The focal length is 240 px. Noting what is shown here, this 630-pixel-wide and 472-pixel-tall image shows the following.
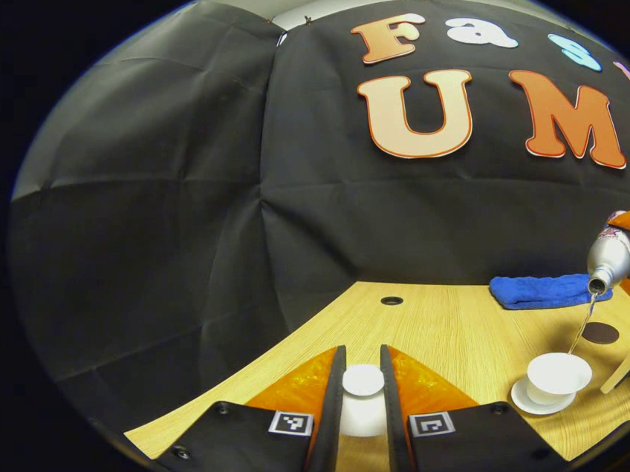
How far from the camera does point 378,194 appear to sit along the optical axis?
63.4cm

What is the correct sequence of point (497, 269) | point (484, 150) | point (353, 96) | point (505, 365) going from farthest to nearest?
point (353, 96) → point (497, 269) → point (484, 150) → point (505, 365)

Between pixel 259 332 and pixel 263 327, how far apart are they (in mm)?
27

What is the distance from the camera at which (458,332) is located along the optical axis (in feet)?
1.124

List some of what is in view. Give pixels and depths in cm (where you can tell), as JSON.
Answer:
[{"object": "counter", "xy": [447, 329], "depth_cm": 36.4}, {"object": "teacup", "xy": [557, 372]}, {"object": "lid", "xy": [362, 381]}]

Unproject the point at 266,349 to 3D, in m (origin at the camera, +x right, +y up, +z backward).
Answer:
(-0.165, -0.391, -0.649)

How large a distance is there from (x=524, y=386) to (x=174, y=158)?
697 millimetres

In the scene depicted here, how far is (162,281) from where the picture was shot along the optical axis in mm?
393

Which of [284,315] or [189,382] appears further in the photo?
[284,315]

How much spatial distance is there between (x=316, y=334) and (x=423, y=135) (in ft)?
1.965

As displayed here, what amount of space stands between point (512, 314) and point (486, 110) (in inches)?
22.68

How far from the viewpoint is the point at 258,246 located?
691mm

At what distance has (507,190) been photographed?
444 mm

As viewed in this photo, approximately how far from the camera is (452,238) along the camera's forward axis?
0.554 meters

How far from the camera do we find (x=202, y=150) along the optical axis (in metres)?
0.482

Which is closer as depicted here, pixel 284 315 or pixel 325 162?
pixel 325 162

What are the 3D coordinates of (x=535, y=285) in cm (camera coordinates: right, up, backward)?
(53.7, -13.2, -38.7)

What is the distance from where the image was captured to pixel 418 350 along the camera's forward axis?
0.311m
